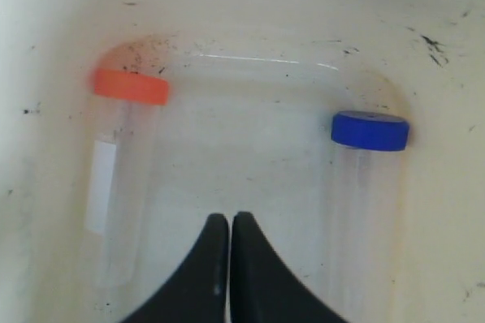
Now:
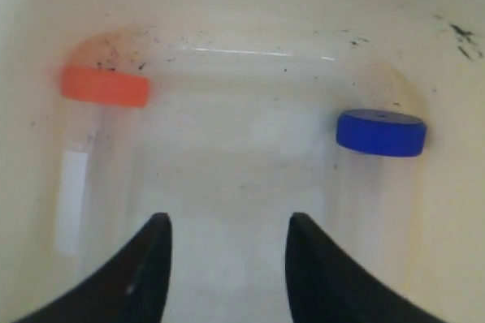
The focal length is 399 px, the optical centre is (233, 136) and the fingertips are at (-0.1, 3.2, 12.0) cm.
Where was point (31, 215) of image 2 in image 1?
[67, 196]
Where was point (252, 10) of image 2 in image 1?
[258, 22]
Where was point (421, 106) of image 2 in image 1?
[405, 108]
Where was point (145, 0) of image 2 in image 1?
[168, 13]
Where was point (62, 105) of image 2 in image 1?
[93, 103]
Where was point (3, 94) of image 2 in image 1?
[50, 90]
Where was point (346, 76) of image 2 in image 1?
[340, 81]
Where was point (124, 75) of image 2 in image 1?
[148, 77]
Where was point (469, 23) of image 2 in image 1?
[435, 34]
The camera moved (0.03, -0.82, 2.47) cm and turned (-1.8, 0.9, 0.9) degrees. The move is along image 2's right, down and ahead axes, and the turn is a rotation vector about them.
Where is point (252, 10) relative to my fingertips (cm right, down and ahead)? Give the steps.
Same point in image 1: (258, 22)
Lens distortion: small
Without the rotation = (258, 22) rotated by (1.8, -0.9, -0.9) degrees = (250, 8)
Parallax in x = 250 - 252 = -2 px, too small to triangulate
Depth by eye: about 14.6 cm
Right of the camera = (x - centre x) * depth / focal length = (252 - 233) * 14.6 / 399 = 0.7 cm
Down from the camera = (y - centre y) * depth / focal length = (10 - 136) * 14.6 / 399 = -4.6 cm
From the fingertips = (right, down, depth) - fingertips = (0.7, -4.6, 14.6) - (-0.1, 3.2, 12.0) = (0.8, -7.8, 2.6) cm
Between the fingers? no
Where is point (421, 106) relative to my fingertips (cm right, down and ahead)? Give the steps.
Same point in image 1: (405, 108)
Lens distortion: small
Without the rotation = (405, 108) rotated by (1.8, -0.9, -0.9) degrees = (398, 93)
Parallax in x = 398 - 421 = -23 px
Pixels from centre = 398 - 233 = 165 px
Depth = (focal length * move right - pixels from centre * move ahead) / parallax = (399 * 0.03 - 165 * 2.47) / (-23) = (11.97 - 407.55) / (-23) = -395.58 / (-23) = 17.2 cm
Right of the camera = (x - centre x) * depth / focal length = (421 - 233) * 17.2 / 399 = 8.1 cm
Down from the camera = (y - centre y) * depth / focal length = (106 - 136) * 17.2 / 399 = -1.3 cm
From the fingertips = (right, down, depth) - fingertips = (8.1, -1.3, 17.2) - (-0.1, 3.2, 12.0) = (8.2, -4.5, 5.2) cm
Between the fingers? no
